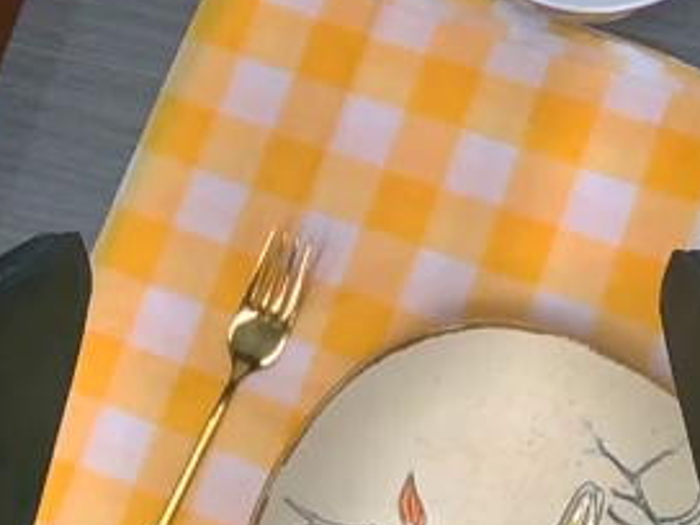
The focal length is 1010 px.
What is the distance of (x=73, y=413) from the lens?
43.0 cm

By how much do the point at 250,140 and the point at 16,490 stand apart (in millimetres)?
309

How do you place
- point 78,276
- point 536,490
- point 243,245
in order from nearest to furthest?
point 78,276, point 536,490, point 243,245

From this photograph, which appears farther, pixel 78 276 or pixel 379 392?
pixel 379 392

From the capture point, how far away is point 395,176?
0.419m

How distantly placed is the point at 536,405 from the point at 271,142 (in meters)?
0.153

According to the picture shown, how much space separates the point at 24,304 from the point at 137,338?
0.993ft

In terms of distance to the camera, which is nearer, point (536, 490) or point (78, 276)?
point (78, 276)

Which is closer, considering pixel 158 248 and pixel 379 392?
pixel 379 392

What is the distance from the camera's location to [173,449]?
1.387 feet

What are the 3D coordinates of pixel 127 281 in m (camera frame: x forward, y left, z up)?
(0.432, 0.093, -0.007)

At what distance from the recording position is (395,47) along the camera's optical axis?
424mm

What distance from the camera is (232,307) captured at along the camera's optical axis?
16.72 inches

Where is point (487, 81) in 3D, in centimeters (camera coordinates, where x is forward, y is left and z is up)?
(41.7, -5.8, 7.6)

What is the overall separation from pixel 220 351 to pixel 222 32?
13.7 cm

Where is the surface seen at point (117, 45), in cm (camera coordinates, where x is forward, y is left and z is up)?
(44.9, 10.5, 9.8)

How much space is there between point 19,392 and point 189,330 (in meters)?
0.297

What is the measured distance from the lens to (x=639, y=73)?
0.406 metres

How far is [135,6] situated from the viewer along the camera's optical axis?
1.477 feet

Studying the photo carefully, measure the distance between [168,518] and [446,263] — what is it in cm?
15.1

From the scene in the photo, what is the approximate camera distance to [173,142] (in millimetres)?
434

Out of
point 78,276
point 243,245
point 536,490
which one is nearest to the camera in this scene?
point 78,276

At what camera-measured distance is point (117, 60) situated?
17.67 inches
